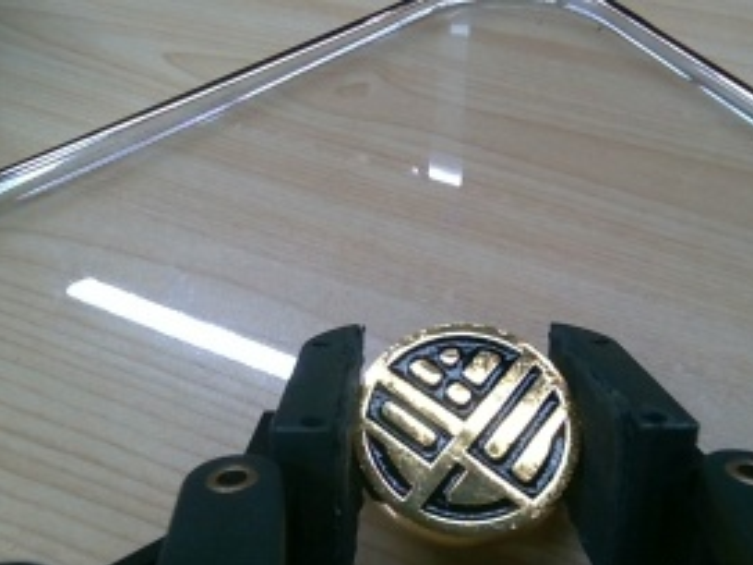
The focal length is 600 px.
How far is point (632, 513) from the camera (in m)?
0.071
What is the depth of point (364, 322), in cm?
13.1
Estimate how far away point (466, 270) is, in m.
0.137
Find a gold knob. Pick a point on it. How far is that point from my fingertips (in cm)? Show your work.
Where the fingertips would meet: at (450, 367), depth ~ 11.2 cm
Gold knob: at (466, 452), depth ~ 7.9 cm
Ahead = object depth - fingertip depth = 7.9 - 11.2 = -3.3 cm
Right of the fingertips ~ -0.1 cm
Down from the fingertips ~ 0.9 cm
Straight-line distance = sqrt(ahead**2 + right**2 + down**2) = sqrt((-3.3)**2 + (-0.1)**2 + 0.9**2) = 3.4 cm
